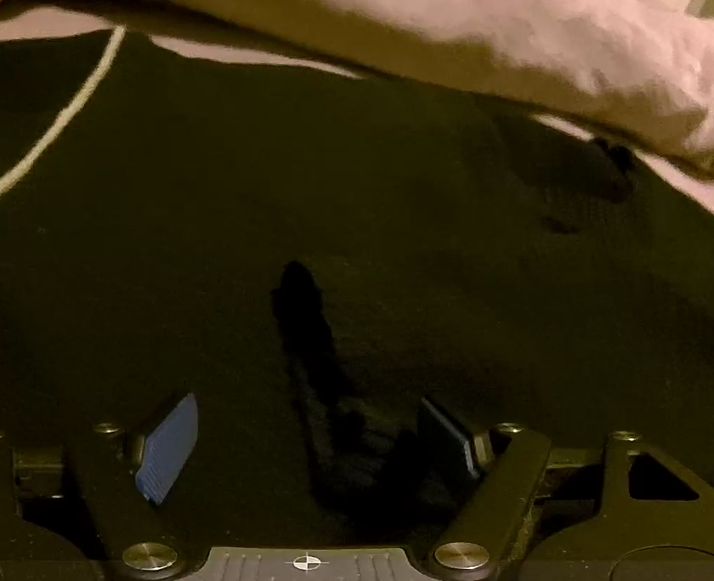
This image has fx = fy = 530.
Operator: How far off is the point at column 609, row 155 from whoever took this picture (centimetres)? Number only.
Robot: 34.9
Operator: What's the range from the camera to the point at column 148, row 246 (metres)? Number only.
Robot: 0.178
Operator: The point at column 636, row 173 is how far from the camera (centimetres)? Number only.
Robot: 35.1
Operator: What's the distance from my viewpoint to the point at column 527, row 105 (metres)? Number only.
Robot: 0.412
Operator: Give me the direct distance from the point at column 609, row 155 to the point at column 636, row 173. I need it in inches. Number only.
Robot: 1.0
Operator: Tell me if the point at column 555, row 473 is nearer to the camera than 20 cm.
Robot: yes
